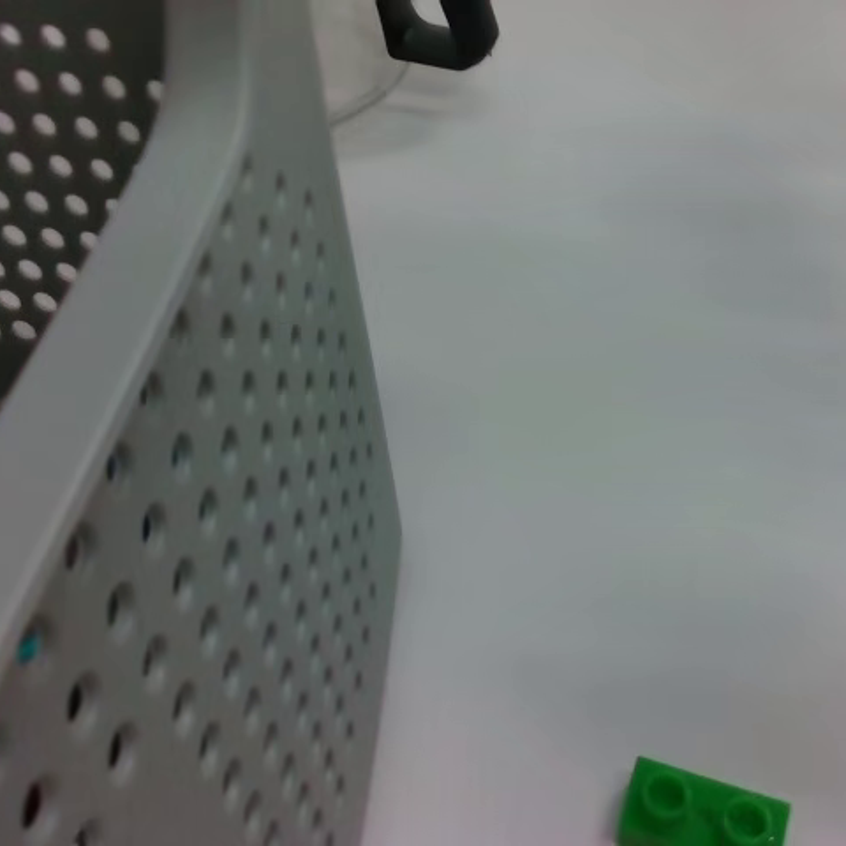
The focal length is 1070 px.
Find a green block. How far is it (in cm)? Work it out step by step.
Pixel: (705, 809)
Endpoints: (621, 801), (785, 801)
Span in the image = 785 - 621 = 164 px
True span ≈ 3.2 cm
Distance = focal length * true span / span in the image = 1070 * 3.2 / 164 = 20.9 cm
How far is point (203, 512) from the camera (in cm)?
13.0
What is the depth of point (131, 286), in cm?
9.8
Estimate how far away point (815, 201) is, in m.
0.348
